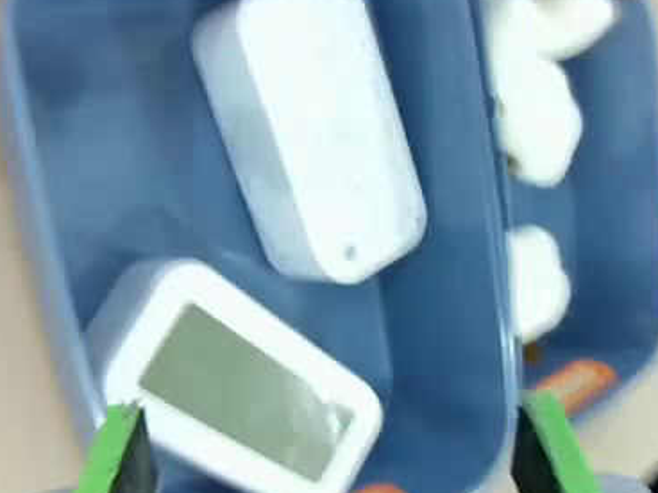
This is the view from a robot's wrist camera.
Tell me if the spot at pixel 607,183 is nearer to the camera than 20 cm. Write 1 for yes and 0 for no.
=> 0
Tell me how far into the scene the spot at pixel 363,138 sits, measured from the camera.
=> About 29.0 cm.
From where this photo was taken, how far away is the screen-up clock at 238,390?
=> About 26.6 cm.
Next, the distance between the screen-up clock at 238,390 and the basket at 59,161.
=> About 12.6 cm.
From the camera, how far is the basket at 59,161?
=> About 26.6 cm.
